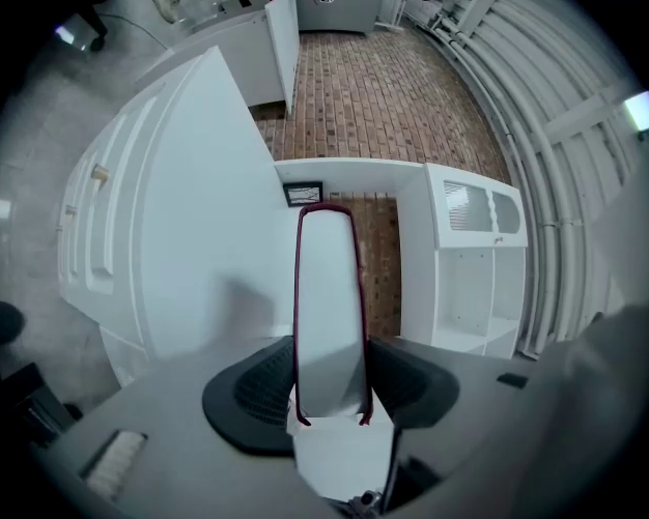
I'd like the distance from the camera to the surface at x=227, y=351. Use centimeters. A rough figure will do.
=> 19
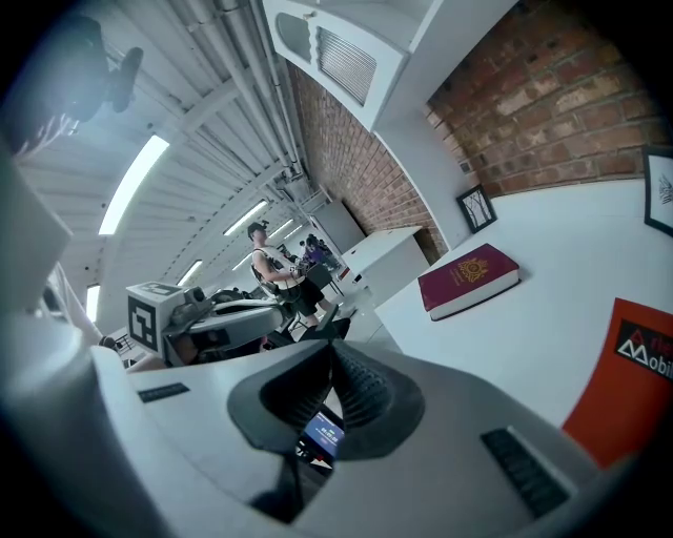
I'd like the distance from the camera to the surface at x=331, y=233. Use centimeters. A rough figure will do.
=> 259
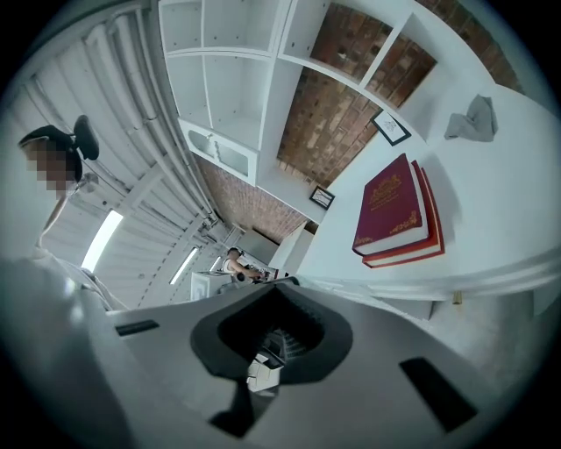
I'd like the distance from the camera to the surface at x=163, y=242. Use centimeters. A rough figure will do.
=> 242
